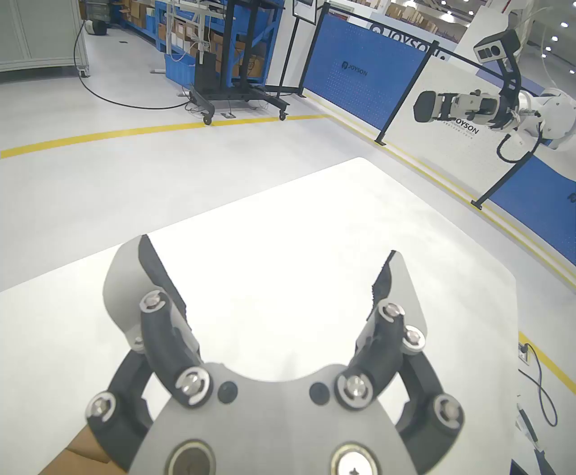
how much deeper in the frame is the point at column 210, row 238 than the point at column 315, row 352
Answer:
0.06 meters.
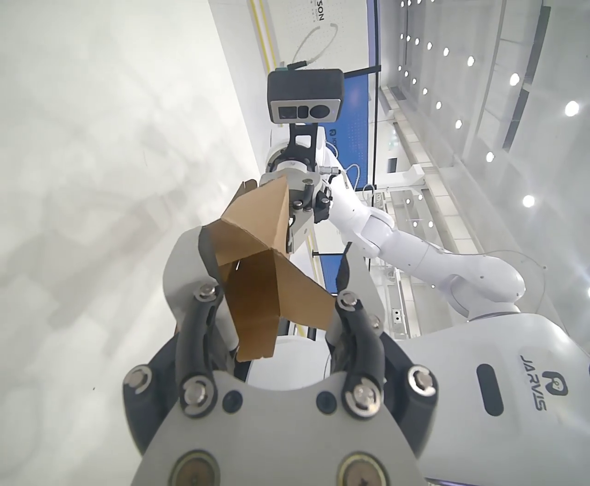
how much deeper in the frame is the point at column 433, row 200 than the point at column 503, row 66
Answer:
2.05 meters.
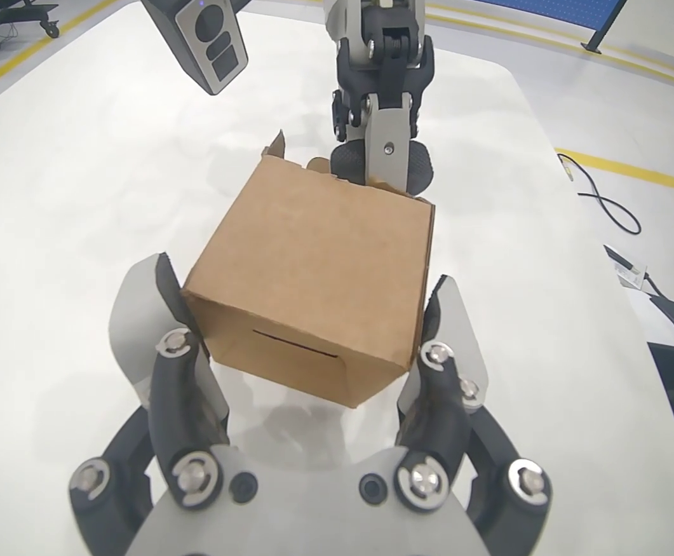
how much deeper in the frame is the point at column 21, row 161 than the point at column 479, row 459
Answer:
0.13 meters.
